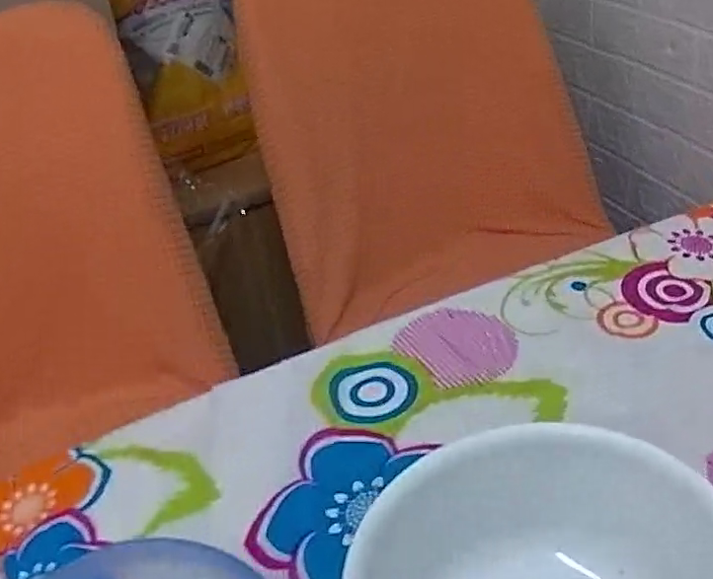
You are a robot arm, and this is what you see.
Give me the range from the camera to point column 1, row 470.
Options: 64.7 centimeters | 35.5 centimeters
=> 64.7 centimeters
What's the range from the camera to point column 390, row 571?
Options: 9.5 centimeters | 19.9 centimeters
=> 19.9 centimeters
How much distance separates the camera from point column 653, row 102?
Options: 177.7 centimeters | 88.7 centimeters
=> 88.7 centimeters
